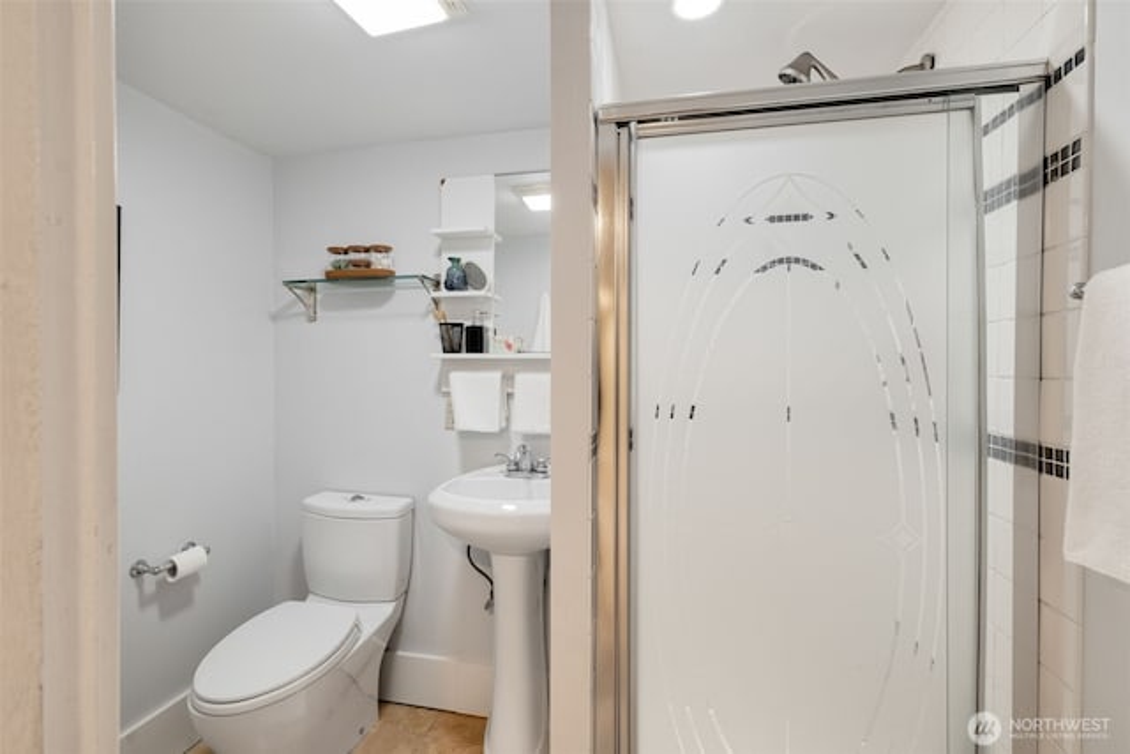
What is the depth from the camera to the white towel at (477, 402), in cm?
198.4
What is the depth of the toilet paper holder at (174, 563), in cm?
171.0
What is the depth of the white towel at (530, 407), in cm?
193.4
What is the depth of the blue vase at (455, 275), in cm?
198.9
